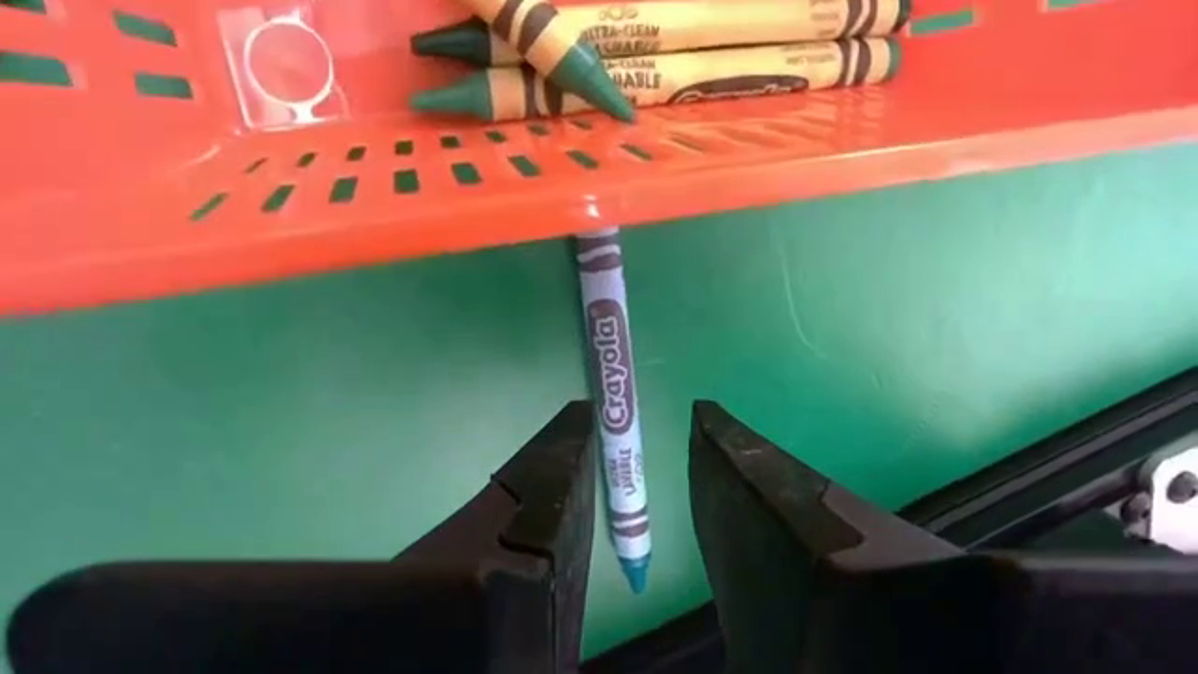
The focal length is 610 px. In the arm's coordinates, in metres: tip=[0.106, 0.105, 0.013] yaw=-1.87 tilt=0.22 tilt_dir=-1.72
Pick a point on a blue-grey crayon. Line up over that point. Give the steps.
Blue-grey crayon: pixel (613, 405)
Going straight down, the gripper lands at: (623, 389)
Offset right in the image: about -0.002 m
Offset up in the image: about -0.004 m
Image right, in the arm's axes = (cos(yaw), sin(yaw)) = (cos(-1.87), sin(-1.87)) = (-0.295, -0.956)
Image up, in the arm's axes = (-sin(yaw), cos(yaw)) = (0.956, -0.295)
Move = offset right * image right + offset up * image up = -0.002 * (-0.295, -0.956) + (-0.004) * (0.956, -0.295) = (-0.003, 0.003) m
Goal = tip + move = (0.106, 0.105) + (-0.003, 0.003) = (0.103, 0.108) m
Distance to move = sqrt((-0.003)^2 + 0.003^2) = 0.004 m
Lined up before the move (within 0.02 m)? 0.004 < 0.02, so yes
